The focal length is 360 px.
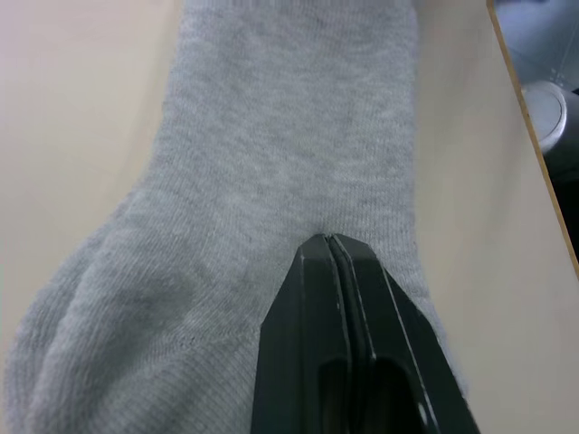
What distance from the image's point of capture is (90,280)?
0.071m

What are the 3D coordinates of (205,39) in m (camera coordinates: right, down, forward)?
(-0.026, -0.054, 0.108)

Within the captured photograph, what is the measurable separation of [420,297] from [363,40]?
0.082 meters

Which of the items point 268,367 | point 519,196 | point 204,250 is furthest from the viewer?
point 519,196

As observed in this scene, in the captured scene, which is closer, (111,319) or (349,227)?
(111,319)

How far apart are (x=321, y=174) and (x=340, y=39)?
1.89 inches

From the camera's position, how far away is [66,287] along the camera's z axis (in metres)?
0.073

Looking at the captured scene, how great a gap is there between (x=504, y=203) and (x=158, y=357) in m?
0.131

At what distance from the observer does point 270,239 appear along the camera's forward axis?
93 millimetres

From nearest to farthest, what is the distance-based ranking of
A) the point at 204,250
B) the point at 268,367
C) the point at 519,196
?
the point at 268,367 < the point at 204,250 < the point at 519,196

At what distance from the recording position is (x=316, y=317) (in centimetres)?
6.2

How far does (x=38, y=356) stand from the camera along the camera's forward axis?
0.217ft

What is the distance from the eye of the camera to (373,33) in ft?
0.379

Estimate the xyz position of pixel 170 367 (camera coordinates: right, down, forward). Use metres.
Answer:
(-0.024, 0.030, 0.070)

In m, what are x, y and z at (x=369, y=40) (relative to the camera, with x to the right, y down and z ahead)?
(0.026, -0.057, 0.115)

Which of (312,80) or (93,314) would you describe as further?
(312,80)

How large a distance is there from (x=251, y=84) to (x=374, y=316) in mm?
79

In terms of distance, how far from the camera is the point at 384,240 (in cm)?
9.5

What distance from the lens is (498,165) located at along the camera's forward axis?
140 millimetres

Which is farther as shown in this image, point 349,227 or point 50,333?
point 349,227

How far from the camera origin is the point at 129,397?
0.211ft

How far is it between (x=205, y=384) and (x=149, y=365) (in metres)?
0.012
